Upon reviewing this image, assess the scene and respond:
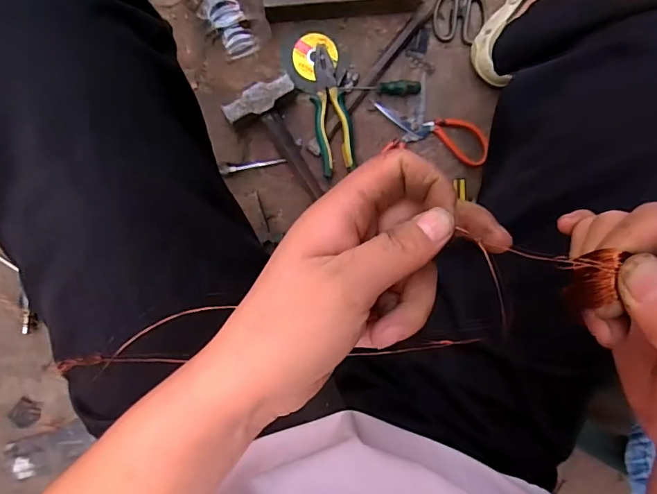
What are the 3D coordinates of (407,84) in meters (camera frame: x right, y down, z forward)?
(0.118, -0.241, 0.693)

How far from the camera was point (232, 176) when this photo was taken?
706 millimetres

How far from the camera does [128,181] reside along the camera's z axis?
27.2 cm

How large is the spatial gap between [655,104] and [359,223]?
0.767ft

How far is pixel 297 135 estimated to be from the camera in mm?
708

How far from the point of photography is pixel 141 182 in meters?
0.28

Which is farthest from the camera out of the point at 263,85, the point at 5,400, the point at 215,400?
the point at 5,400

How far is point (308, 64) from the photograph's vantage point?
27.12 inches

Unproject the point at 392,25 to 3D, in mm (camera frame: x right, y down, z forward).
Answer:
(96, -333, 702)

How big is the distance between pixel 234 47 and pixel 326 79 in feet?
0.45

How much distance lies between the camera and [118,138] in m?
0.27

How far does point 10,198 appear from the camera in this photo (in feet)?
0.83

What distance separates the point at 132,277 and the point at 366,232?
165 millimetres

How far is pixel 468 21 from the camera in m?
0.70

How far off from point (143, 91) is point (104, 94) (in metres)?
0.02

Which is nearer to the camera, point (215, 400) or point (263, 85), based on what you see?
point (215, 400)

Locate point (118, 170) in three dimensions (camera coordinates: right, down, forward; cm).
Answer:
(-12.0, -4.4, 26.7)

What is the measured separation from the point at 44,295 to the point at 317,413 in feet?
0.66

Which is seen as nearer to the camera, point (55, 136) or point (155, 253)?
point (55, 136)

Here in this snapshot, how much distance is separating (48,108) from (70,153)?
0.079ft

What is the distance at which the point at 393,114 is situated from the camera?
0.71 m

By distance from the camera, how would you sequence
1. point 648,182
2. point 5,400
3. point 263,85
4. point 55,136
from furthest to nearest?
point 5,400, point 263,85, point 648,182, point 55,136

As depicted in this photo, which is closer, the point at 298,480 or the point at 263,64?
the point at 298,480
